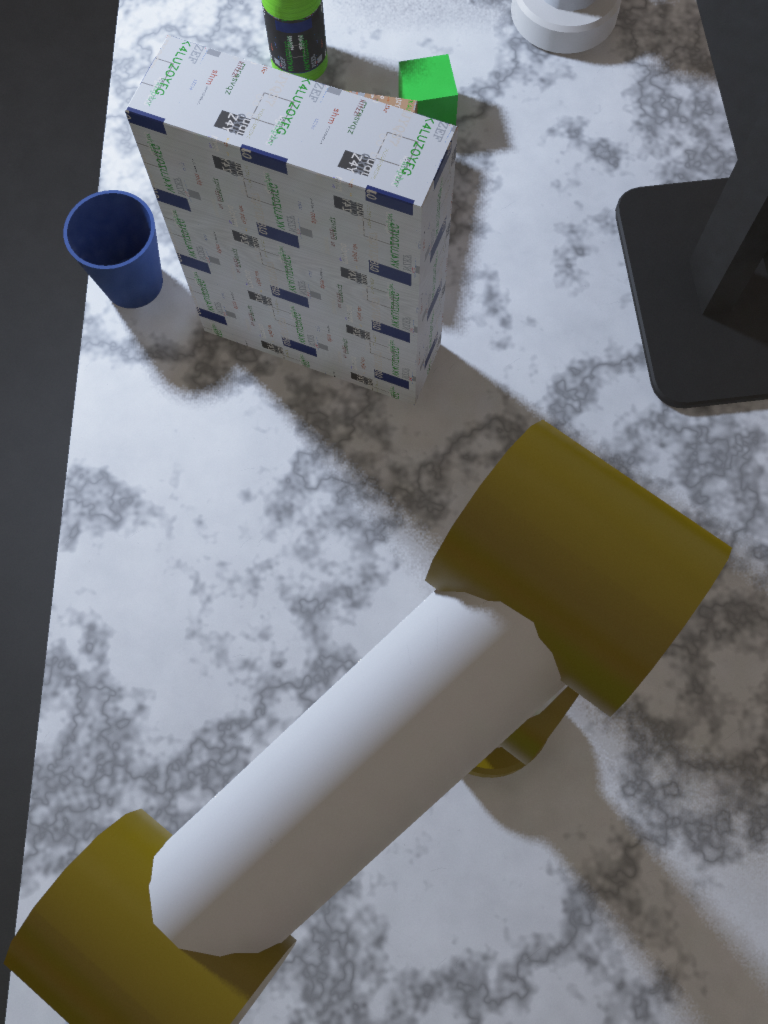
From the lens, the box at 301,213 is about 69.5 cm away.
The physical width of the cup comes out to 9.9 cm.
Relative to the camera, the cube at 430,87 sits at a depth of 96.1 cm.
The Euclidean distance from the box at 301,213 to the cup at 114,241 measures 30.5 cm.
